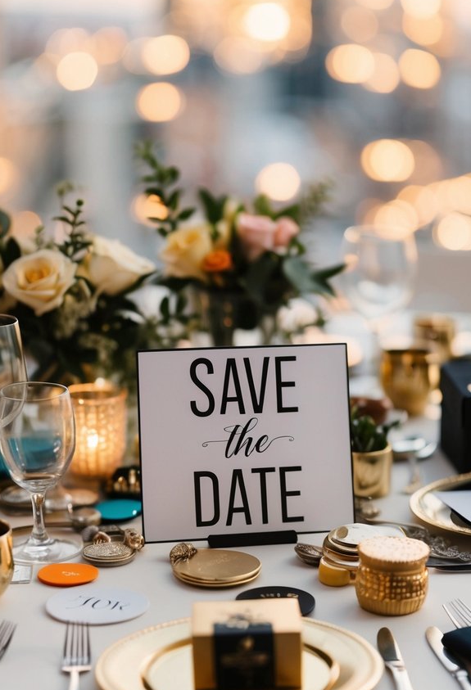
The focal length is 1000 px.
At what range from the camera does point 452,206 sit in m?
3.71

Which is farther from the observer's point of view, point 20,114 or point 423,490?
point 20,114

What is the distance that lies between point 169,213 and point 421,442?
0.52 m

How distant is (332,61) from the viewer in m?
3.65

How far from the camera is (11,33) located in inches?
143

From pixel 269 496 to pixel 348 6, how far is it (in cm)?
286

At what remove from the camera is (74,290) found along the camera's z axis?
4.44 ft

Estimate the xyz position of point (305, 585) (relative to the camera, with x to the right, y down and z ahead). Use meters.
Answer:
(0.07, 0.25, 1.05)

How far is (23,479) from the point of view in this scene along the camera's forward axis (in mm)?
1084

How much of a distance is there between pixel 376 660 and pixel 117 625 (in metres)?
0.26

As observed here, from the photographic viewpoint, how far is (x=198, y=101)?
3.69 m

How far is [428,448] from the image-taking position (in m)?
1.42

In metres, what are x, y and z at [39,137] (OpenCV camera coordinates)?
(-0.73, -0.78, 3.79)

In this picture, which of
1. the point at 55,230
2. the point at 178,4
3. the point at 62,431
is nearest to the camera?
the point at 62,431

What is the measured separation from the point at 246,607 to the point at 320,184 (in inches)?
37.1

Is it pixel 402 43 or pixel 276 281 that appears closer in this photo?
pixel 276 281

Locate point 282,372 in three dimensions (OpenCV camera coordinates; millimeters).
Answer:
(54, 32, 1169)

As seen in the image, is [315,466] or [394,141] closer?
[315,466]

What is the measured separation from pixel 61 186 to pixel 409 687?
90 cm

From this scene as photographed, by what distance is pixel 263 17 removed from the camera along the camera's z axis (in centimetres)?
364

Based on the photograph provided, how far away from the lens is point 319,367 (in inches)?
46.3

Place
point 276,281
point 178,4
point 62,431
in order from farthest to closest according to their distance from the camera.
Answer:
point 178,4 → point 276,281 → point 62,431

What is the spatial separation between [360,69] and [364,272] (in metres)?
2.11
